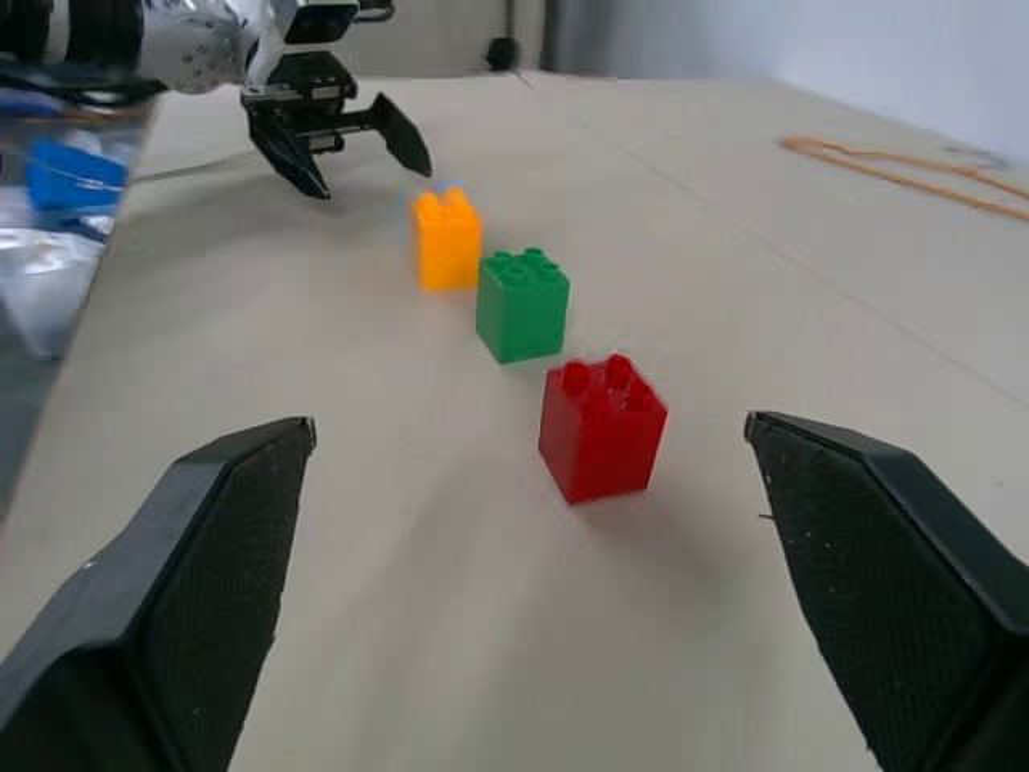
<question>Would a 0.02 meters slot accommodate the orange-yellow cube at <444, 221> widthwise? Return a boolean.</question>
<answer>false</answer>
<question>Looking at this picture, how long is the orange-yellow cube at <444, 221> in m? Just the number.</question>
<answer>0.049</answer>
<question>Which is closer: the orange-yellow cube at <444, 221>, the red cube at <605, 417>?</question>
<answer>red cube</answer>
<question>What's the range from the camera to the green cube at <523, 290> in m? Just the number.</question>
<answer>0.266</answer>
